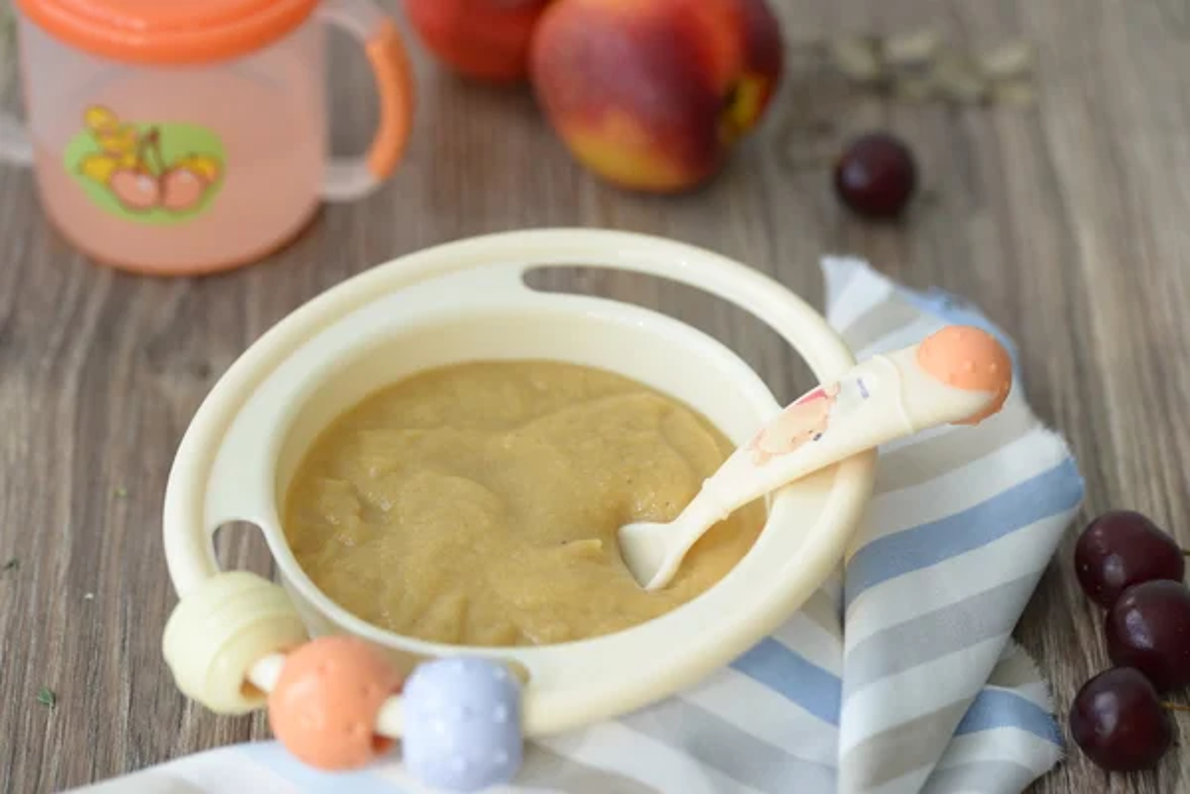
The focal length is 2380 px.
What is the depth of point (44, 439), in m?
0.653
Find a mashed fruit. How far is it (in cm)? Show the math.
Pixel: (504, 505)
Endpoints: (286, 517), (758, 505)
Apparent size = √((758 − 286)² + (517 − 505)²) = 472 px
Actual size ≈ 11.3 cm
Distance = focal length × actual size / apparent size = 2380 × 11.3 / 472 = 57.0 cm
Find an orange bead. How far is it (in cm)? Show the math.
Pixel: (332, 703)
Endpoints: (312, 765), (354, 638)
Apparent size = √((354 − 312)² + (765 − 638)²) = 134 px
Actual size ≈ 2.7 cm
Distance = focal length × actual size / apparent size = 2380 × 2.7 / 134 = 48.0 cm
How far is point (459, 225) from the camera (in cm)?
74.6
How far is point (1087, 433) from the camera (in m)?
0.676
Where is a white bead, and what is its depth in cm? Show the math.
Pixel: (229, 640)
Endpoints: (189, 695), (268, 582)
Apparent size = √((268 − 189)² + (695 − 582)²) = 138 px
Actual size ≈ 2.9 cm
Distance = focal length × actual size / apparent size = 2380 × 2.9 / 138 = 50.0 cm
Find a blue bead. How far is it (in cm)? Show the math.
Pixel: (463, 725)
Endpoints: (457, 660), (469, 791)
Apparent size = √((469 − 457)² + (791 − 660)²) = 132 px
Actual size ≈ 2.7 cm
Distance = focal length × actual size / apparent size = 2380 × 2.7 / 132 = 48.7 cm
